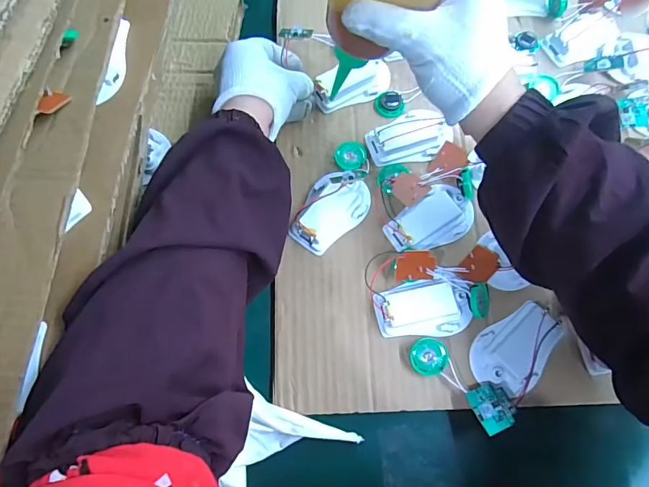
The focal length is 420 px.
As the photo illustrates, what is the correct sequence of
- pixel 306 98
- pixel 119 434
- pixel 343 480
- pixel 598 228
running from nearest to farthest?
pixel 119 434 < pixel 598 228 < pixel 343 480 < pixel 306 98

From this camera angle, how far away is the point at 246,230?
27.5 cm

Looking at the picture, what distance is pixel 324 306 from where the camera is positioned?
1.157ft

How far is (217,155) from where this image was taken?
0.896 ft

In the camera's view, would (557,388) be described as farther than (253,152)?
Yes

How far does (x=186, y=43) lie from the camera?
0.401m

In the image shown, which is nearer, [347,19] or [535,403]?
[347,19]

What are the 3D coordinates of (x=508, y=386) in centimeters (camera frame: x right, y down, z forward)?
(14.3, 11.1, 32.6)

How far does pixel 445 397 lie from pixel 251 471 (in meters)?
0.158

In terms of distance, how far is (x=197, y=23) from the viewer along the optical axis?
1.341 feet

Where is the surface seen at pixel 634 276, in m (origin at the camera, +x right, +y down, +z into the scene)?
(0.173, 0.018, 0.236)

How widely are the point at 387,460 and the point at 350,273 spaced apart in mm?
147

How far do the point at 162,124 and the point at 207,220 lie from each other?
0.568ft

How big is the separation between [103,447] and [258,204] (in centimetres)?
16.4

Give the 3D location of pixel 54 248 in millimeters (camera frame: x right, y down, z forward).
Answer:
(-150, 3, 234)

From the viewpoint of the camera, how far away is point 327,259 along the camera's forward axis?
1.197 ft

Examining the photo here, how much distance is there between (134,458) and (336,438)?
6.82 inches

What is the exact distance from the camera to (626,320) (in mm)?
247

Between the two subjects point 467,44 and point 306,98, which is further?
point 306,98

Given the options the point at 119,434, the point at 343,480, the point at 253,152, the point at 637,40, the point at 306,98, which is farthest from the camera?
the point at 637,40

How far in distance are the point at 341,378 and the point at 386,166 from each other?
187mm

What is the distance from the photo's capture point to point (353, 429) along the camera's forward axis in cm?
32.2

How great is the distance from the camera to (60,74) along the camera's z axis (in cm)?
27.1
